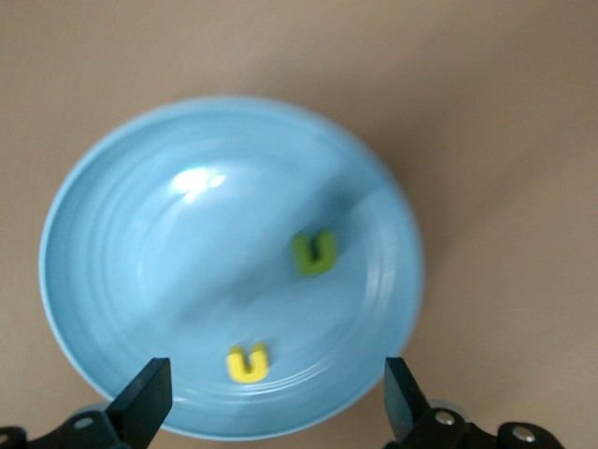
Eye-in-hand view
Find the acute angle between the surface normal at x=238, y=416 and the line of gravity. approximately 33°
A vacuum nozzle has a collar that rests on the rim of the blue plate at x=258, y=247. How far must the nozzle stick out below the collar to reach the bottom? approximately 21 mm
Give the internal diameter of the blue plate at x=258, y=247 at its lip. approximately 189 mm
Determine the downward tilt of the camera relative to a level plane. approximately 73°
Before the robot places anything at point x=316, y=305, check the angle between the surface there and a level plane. approximately 4°
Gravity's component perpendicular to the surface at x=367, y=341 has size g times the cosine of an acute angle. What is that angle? approximately 33°
